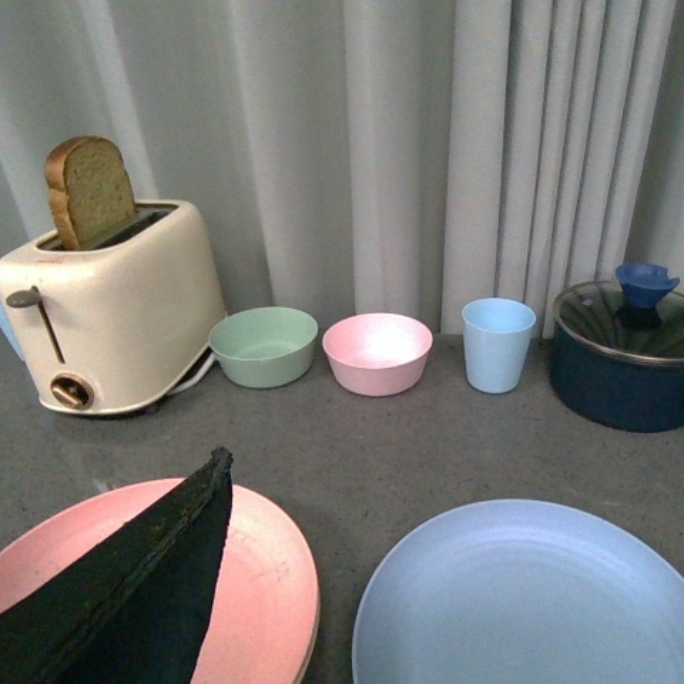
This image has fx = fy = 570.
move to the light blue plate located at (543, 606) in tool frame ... Right 78 mm, down 269 mm, forward 166 mm
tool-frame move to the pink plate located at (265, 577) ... Left 111 mm, down 259 mm, forward 180 mm
